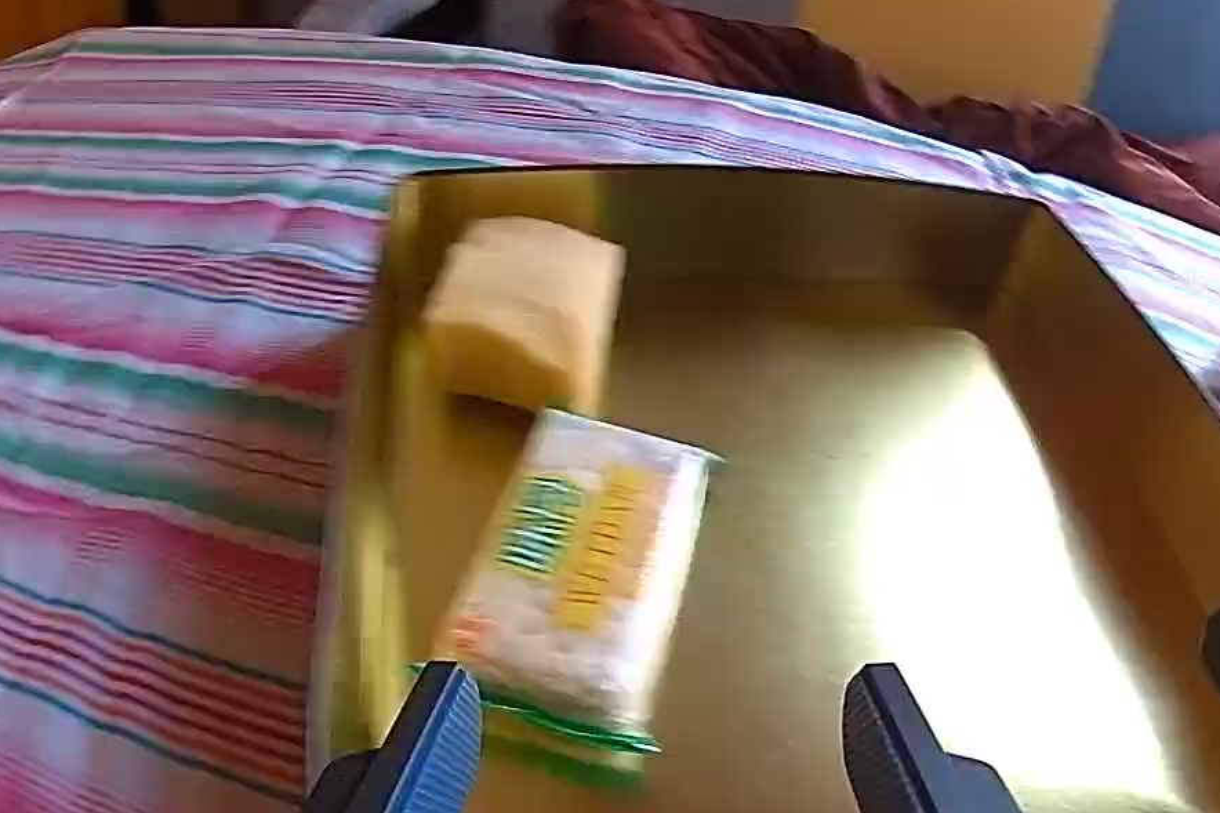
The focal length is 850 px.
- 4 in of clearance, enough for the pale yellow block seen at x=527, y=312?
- Yes.
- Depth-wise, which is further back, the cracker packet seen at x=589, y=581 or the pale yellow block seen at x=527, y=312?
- The pale yellow block.
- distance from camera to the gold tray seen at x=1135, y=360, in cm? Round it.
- Approximately 29 cm.
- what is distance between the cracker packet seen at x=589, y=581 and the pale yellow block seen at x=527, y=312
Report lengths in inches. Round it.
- Approximately 4 in.
